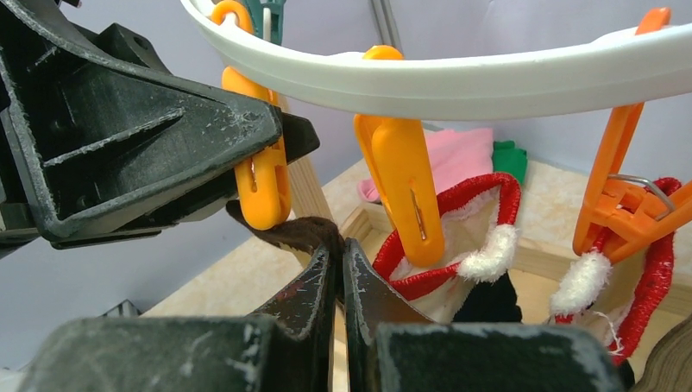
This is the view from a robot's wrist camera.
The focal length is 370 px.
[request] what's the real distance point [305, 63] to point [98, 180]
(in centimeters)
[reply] About 9.1cm
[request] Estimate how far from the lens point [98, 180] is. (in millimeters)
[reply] About 138mm
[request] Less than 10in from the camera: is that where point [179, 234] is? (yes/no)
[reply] No
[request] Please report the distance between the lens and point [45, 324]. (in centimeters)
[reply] About 65.7cm
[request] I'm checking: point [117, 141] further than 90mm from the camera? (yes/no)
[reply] Yes
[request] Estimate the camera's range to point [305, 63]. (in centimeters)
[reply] About 10.8cm
